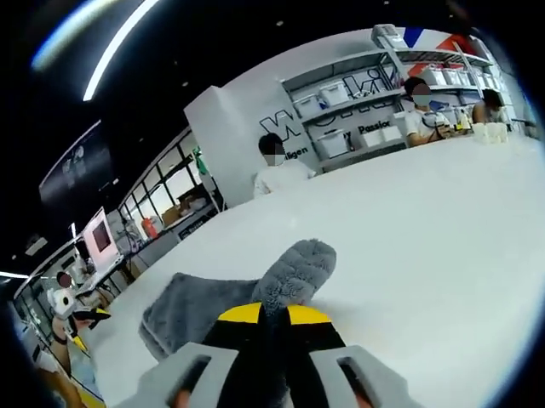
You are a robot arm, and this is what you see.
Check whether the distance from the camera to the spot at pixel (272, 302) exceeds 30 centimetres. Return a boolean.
false

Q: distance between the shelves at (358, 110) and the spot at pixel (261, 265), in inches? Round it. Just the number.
102

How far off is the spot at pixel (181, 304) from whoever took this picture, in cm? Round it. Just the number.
25

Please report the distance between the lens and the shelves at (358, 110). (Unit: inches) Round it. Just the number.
79

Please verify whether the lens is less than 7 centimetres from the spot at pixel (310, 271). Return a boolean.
false

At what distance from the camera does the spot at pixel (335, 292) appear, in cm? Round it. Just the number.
20

